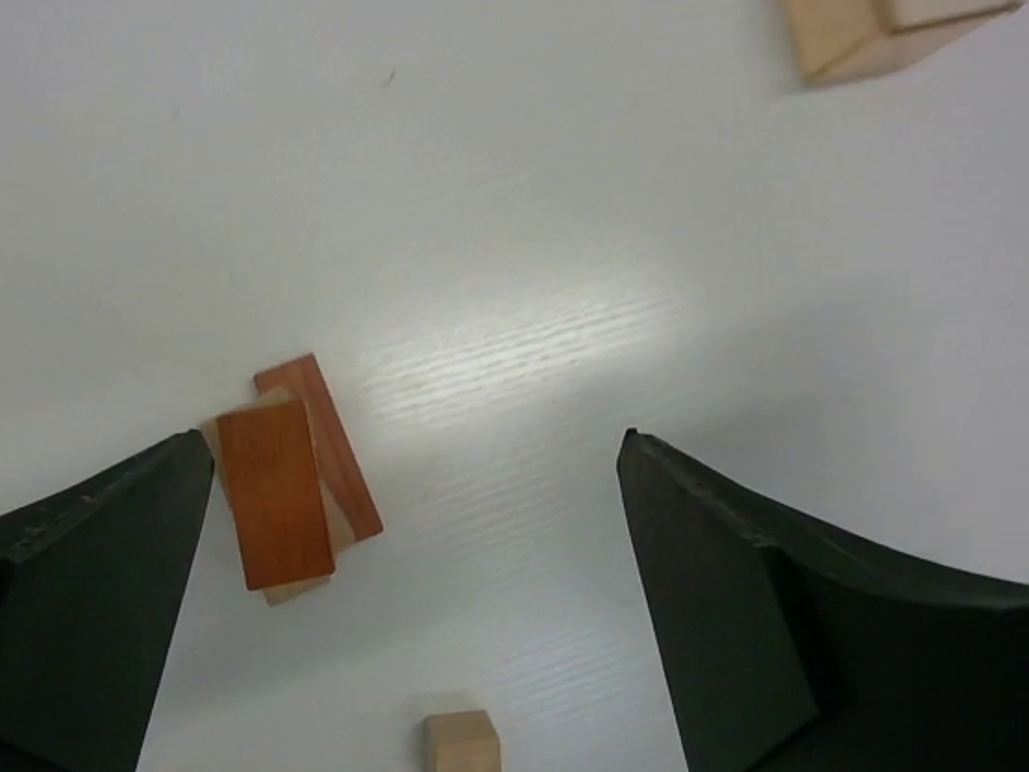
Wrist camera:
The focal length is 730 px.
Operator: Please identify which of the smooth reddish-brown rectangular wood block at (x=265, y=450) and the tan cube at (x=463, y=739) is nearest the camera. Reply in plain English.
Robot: The smooth reddish-brown rectangular wood block.
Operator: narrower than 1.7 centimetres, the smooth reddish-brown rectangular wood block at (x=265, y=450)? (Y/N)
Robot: N
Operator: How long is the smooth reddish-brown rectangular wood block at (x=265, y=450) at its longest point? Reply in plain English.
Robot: Around 6.0 centimetres, longest side.
